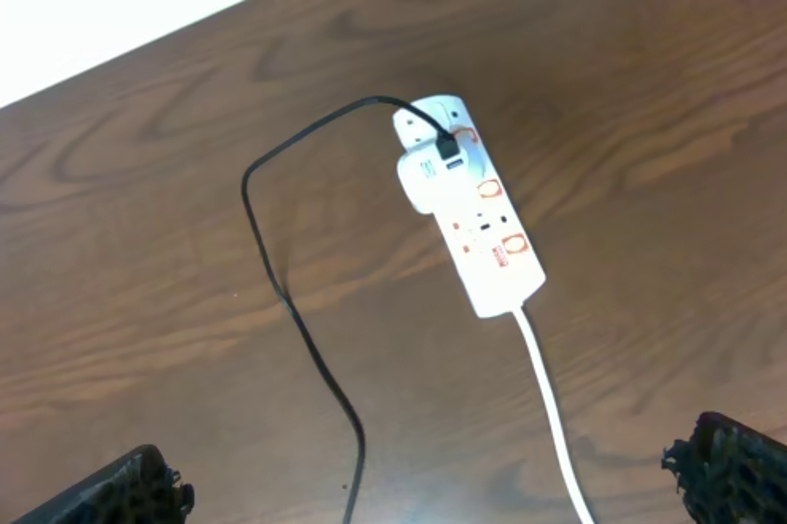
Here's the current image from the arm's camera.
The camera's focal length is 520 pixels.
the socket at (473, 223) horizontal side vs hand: right
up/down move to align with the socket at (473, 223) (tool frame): 6.5 centimetres down
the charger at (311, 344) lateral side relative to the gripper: left
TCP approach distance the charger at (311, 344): 32.9 centimetres
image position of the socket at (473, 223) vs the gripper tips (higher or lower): higher
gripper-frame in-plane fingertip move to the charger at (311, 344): 9.2 centimetres left, 17.2 centimetres down
